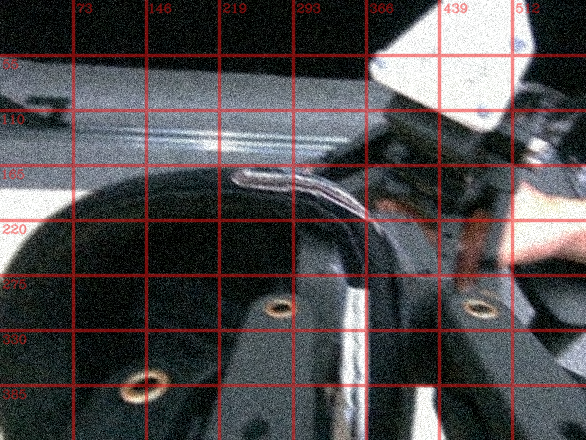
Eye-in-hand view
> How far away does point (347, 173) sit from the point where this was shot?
Roughly 0.21 meters
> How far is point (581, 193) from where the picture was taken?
Roughly 1.33 meters
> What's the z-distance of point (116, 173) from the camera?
Roughly 1.27 meters
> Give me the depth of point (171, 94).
Roughly 1.46 meters
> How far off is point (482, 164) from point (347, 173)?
Roughly 0.07 meters
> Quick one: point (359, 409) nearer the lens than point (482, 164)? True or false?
True
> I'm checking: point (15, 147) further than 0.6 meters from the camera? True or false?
True
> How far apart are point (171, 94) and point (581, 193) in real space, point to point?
Roughly 1.50 meters
